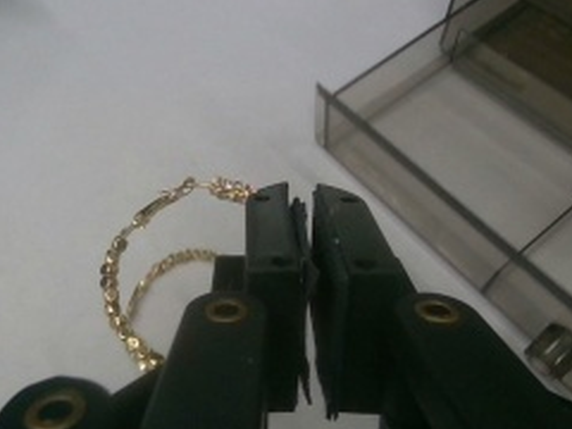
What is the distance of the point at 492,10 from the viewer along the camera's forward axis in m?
0.202

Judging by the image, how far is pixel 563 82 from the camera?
20.6cm

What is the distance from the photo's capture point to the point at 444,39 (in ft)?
0.645

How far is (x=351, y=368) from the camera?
0.077 m

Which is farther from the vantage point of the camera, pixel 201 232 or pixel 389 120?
pixel 389 120

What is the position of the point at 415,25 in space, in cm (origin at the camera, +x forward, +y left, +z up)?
(23.1, -5.7, 8.4)

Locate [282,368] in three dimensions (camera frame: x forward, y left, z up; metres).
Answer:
(0.077, 0.001, -0.023)

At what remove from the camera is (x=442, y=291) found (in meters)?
0.167

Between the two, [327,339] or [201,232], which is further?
[201,232]

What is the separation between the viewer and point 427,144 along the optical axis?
19.4 cm

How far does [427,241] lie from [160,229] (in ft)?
0.295

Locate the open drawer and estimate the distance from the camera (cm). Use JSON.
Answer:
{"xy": [506, 168], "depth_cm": 18.9}

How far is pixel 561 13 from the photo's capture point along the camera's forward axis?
17.1 centimetres

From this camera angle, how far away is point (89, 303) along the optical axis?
0.165 m

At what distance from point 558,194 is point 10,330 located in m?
0.187

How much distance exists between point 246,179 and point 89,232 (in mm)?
59

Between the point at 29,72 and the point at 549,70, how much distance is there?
217 millimetres

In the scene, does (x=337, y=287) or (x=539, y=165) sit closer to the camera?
(x=337, y=287)
